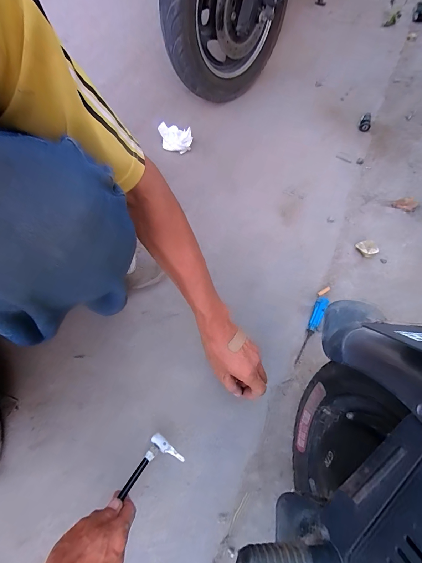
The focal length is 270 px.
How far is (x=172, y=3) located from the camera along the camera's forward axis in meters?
0.55

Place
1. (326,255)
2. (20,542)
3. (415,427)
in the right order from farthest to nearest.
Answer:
(326,255), (20,542), (415,427)

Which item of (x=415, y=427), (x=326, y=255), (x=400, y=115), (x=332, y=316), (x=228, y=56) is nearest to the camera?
(x=415, y=427)

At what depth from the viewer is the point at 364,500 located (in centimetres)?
23.5

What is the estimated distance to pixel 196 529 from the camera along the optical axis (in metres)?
0.44

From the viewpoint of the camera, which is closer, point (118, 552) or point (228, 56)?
point (118, 552)

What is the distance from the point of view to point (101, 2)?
1.13 meters

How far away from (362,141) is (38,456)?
1035 mm

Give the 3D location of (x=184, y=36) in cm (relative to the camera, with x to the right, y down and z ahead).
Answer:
(-6.0, -54.6, 61.0)

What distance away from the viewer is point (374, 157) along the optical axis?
0.74 meters

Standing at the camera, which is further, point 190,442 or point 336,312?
point 190,442

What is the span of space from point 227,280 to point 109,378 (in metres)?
0.32

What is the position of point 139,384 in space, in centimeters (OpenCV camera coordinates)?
(-13.9, 20.1, 53.5)

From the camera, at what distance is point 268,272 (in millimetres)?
608

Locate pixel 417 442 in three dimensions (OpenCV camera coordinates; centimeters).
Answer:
(16.4, 12.7, 21.6)

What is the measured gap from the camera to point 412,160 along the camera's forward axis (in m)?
0.73

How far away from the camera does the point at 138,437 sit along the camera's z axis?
1.646 ft

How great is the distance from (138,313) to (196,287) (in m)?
0.21

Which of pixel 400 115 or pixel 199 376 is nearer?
pixel 199 376

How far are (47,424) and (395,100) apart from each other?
1224mm

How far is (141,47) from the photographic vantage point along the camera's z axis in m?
1.17

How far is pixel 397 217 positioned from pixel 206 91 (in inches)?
23.23

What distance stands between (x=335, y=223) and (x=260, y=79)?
525 millimetres
